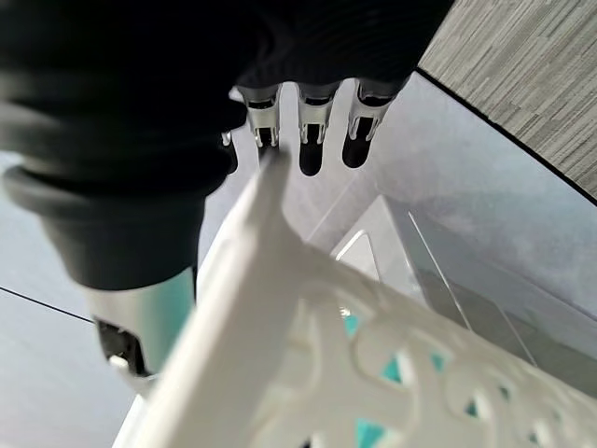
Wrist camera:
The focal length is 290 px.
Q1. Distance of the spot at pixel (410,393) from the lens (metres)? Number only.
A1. 0.092

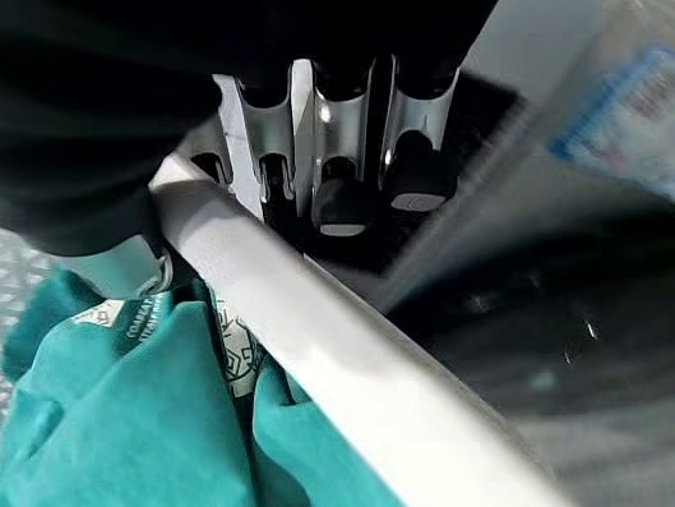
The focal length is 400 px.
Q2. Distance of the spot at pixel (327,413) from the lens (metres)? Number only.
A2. 0.074

